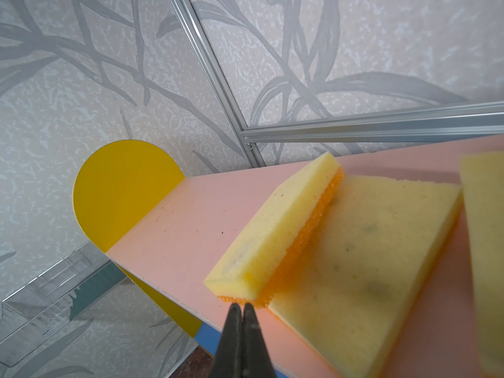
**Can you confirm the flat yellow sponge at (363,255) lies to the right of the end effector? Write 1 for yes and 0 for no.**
1

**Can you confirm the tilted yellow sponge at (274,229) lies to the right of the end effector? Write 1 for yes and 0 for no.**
1

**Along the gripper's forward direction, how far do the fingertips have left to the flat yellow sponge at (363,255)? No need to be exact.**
About 3 centimetres along the axis.

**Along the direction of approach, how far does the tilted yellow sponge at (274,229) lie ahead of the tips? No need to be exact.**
Roughly 4 centimetres.

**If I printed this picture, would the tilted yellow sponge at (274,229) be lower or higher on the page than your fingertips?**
The tilted yellow sponge at (274,229) is higher in the picture.

